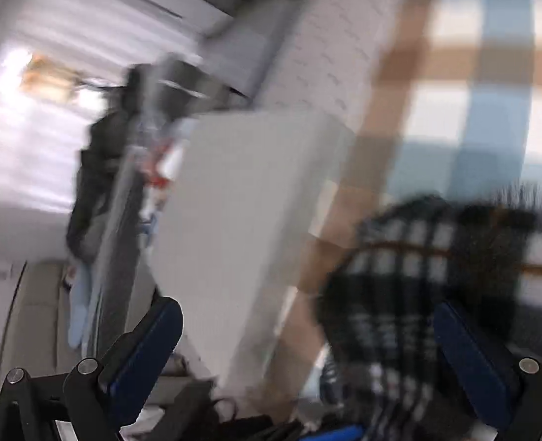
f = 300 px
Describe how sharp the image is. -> Blurry, especially in the background.
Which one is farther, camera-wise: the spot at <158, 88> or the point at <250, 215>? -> the spot at <158, 88>
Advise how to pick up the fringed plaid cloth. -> Pinch a raised fold of the fabric between the fingers and lift it gently.
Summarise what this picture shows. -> A tilted, blurry indoor view shows dark gripper fingers near a black and white fringed plaid cloth, with a checked surface, a pale blocky object and clutter beyond.
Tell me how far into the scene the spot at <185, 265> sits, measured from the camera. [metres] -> 0.486 m
